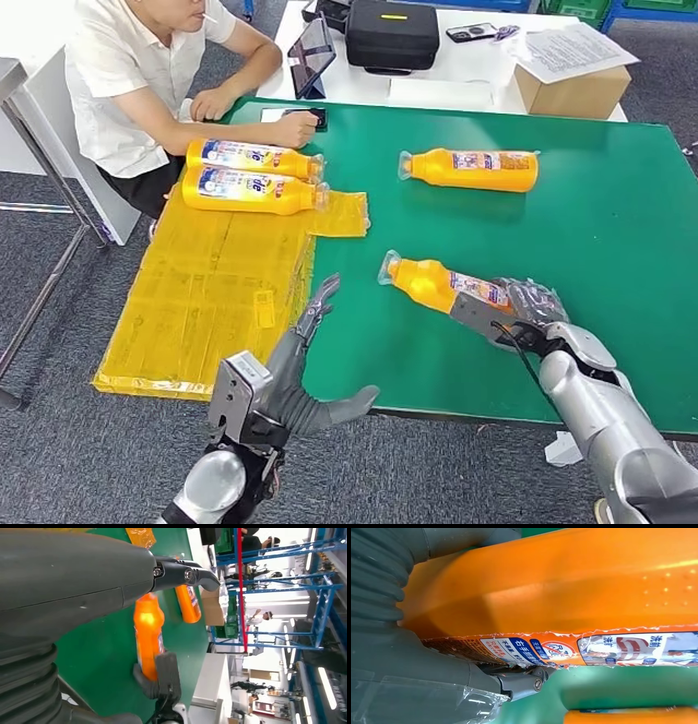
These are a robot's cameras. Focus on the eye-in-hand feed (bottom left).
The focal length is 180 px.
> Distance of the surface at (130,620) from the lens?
From the lens, the surface at (130,620) is about 50.0 cm away.
